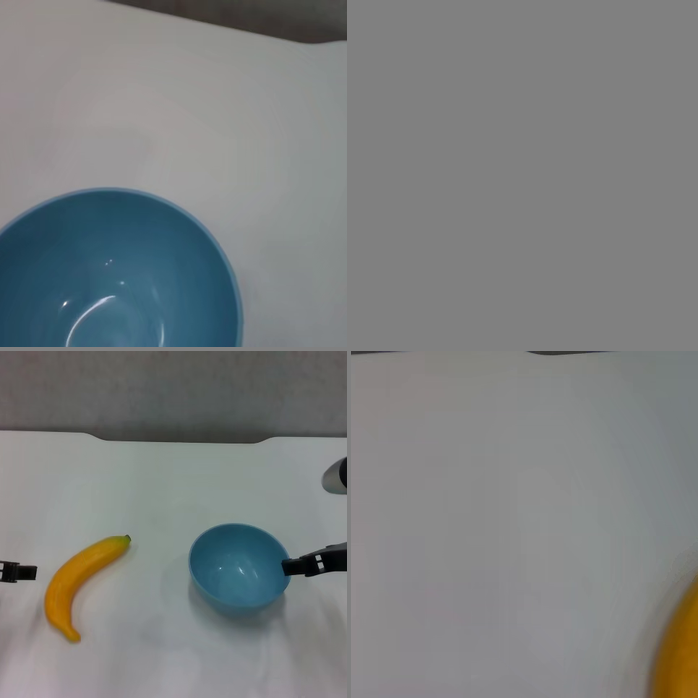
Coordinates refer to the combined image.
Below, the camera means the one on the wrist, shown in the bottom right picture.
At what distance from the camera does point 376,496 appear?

approximately 333 millimeters

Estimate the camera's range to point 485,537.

approximately 324 millimeters

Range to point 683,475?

approximately 372 millimeters

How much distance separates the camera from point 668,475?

approximately 371 millimeters

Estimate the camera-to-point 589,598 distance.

approximately 306 millimeters

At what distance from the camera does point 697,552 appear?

approximately 334 millimeters

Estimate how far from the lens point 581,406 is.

approximately 405 millimeters

